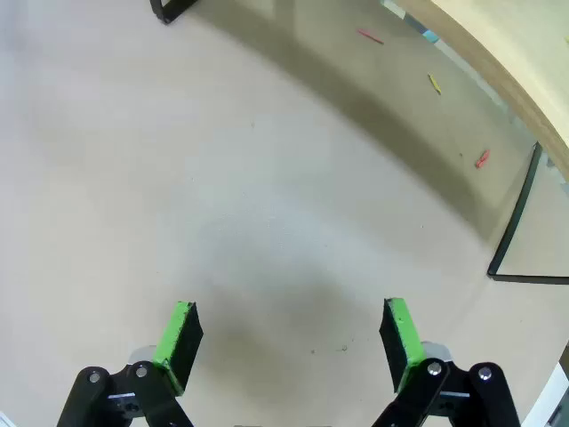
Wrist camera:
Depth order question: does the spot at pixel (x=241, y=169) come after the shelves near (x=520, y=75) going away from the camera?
yes
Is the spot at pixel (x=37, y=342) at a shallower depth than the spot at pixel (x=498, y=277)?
yes
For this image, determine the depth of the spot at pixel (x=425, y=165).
about 10.8 inches
